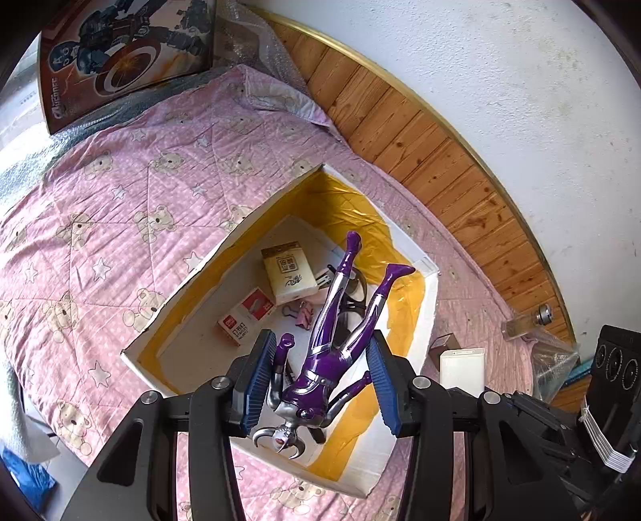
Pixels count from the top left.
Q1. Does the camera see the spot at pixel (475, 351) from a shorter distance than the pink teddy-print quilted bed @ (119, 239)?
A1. Yes

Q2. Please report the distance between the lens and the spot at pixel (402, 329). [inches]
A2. 12.3

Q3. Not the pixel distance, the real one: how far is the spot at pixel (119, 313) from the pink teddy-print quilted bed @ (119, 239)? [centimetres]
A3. 9.8

